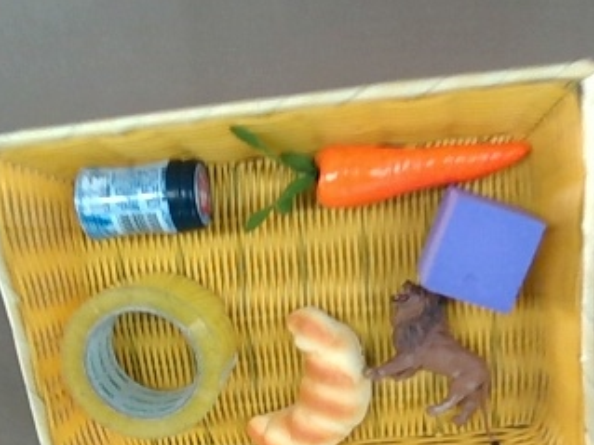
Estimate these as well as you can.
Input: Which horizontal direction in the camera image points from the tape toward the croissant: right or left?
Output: right
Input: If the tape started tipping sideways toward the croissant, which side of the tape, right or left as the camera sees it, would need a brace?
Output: right
